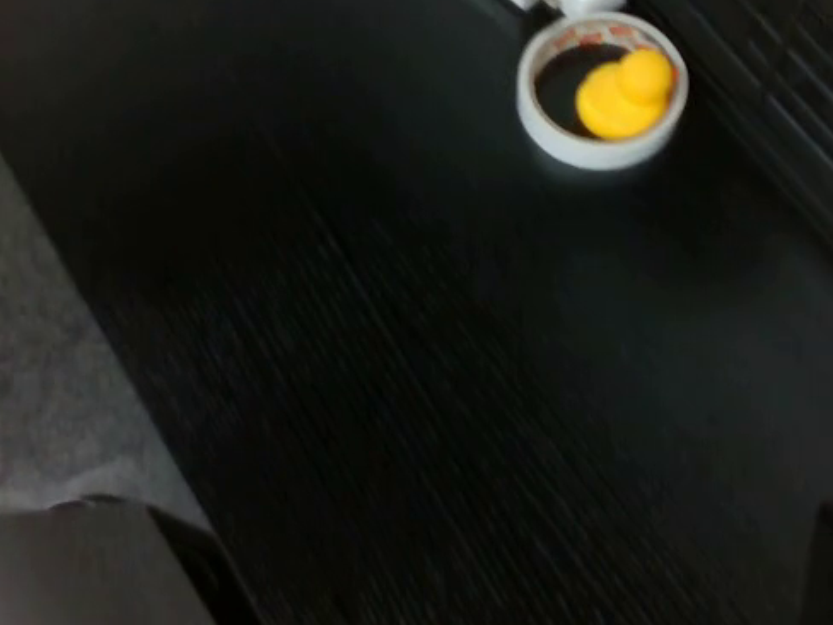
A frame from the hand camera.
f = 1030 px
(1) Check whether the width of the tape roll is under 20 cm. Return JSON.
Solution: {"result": true}
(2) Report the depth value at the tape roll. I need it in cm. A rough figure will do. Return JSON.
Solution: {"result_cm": 59}
